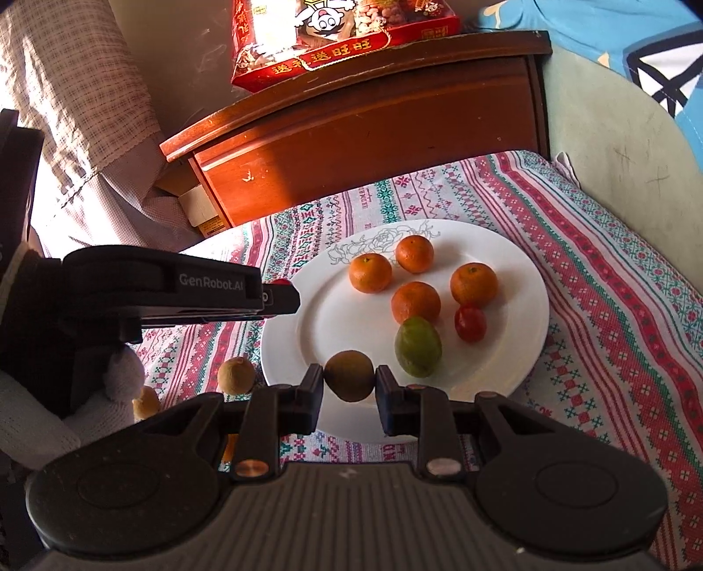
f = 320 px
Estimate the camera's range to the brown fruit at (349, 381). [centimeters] 13.7 cm
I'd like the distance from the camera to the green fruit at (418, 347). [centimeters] 17.5 cm
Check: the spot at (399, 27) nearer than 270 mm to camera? No
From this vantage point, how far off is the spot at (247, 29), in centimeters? 42.4 cm
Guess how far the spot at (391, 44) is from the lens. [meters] 0.407 m
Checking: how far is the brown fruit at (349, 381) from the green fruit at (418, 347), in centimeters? 5.3 cm
